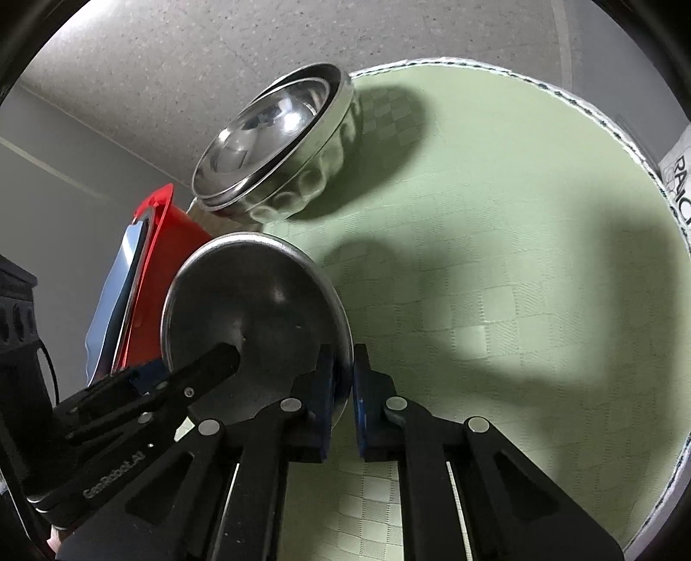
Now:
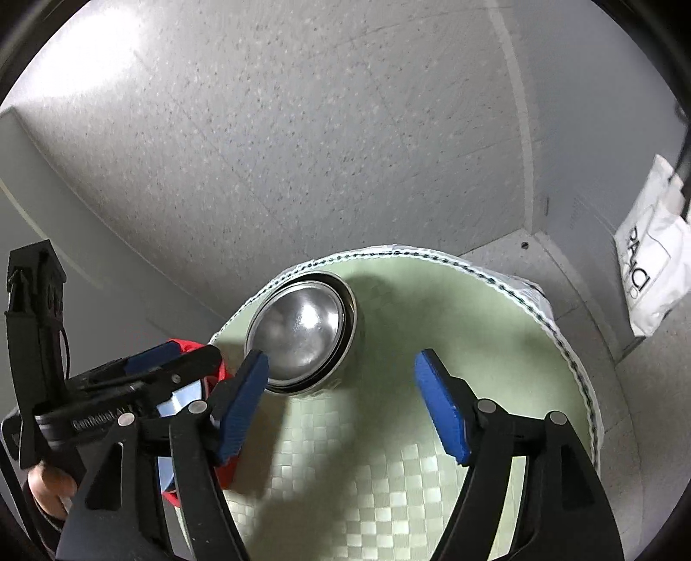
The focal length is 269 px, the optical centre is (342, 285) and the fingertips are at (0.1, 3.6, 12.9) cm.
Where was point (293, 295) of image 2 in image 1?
[273, 98]
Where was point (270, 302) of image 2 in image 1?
[242, 114]
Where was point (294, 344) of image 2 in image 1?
[264, 155]
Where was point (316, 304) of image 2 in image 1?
[300, 101]
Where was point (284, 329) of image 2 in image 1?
[255, 140]
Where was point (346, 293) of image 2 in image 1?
[336, 78]
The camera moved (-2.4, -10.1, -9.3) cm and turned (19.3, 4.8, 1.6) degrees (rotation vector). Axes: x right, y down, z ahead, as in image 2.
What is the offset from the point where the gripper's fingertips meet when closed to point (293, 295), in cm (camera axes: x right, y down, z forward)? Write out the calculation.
In image 1: (273, 98)
Lens distortion: too large to triangulate
Estimated depth ≈ 31.8 cm
Right of the camera = (x − centre x) × depth ÷ focal length = (293 − 342) × 31.8 ÷ 269 = -5.8 cm
Down from the camera = (y − centre y) × depth ÷ focal length = (295 − 285) × 31.8 ÷ 269 = 1.2 cm
Offset = (right, down, depth) − fingertips = (-5.8, 1.2, 31.8) − (0.1, 3.6, 12.9) = (-5.9, -2.4, 18.9) cm
Is that point where the fingertips would close? no
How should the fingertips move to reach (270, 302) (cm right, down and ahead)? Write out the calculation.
In image 1: (242, 114)
Lens distortion: too large to triangulate
Estimated depth ≈ 32.0 cm
Right of the camera ≈ -8.8 cm
Down from the camera ≈ 2.1 cm
Offset = (right, down, depth) − fingertips = (-8.8, 2.1, 32.0) − (0.1, 3.6, 12.9) = (-8.9, -1.5, 19.1) cm
Is that point where the fingertips would close? no
